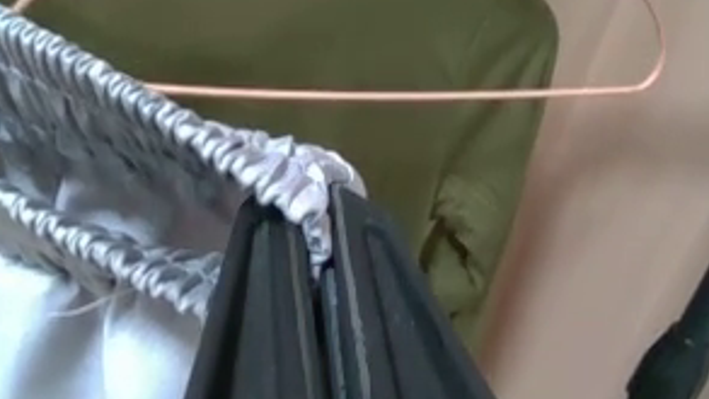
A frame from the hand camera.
(1) Please tell me the depth of pixel (490, 240) as seen from the camera.
Solution: 651 mm
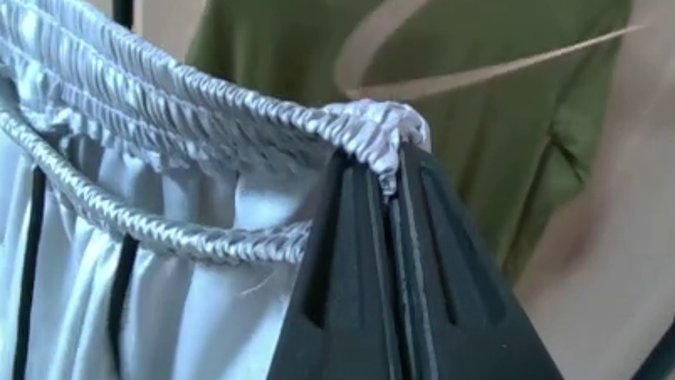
(2) Please tell me the depth of pixel (662, 148) as seen from the camera.
Solution: 628 mm
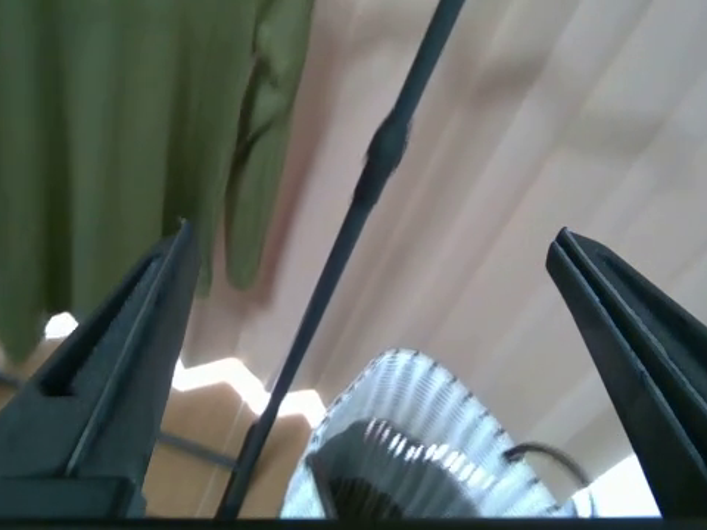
(3) Please tell me the depth of pixel (693, 171) as seen from the camera.
Solution: 713 mm
